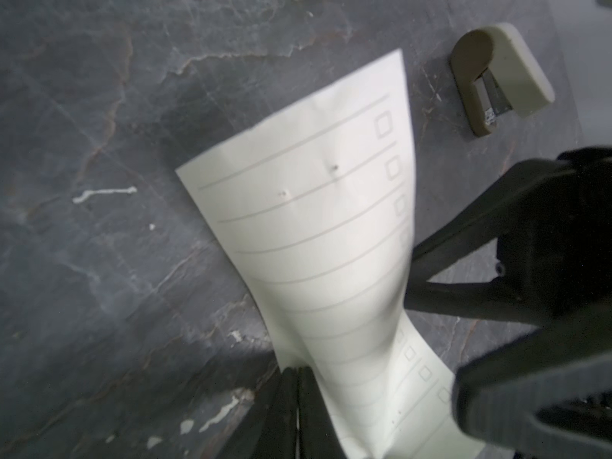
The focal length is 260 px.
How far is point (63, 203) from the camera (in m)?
0.07
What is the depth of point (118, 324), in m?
0.07
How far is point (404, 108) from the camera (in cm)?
7.3
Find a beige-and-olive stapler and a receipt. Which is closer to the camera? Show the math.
Beige-and-olive stapler: pixel (500, 77), depth: about 16.8 cm
Receipt: pixel (301, 192), depth: about 7.0 cm
Compare the depths: 7.0 < 16.8
Closer to the camera: receipt
